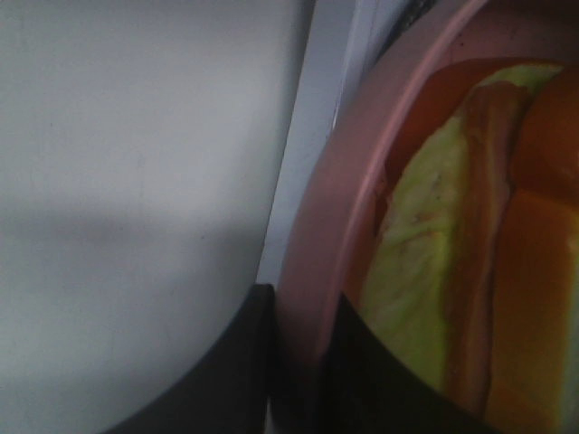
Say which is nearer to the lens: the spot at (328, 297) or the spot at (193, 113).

spot at (328, 297)

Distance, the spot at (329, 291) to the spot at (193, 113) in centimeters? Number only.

11.2

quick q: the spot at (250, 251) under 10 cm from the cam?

No.

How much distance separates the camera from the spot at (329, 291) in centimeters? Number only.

8.3

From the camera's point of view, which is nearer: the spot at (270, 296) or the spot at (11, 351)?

spot at (270, 296)

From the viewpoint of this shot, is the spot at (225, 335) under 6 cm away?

No.

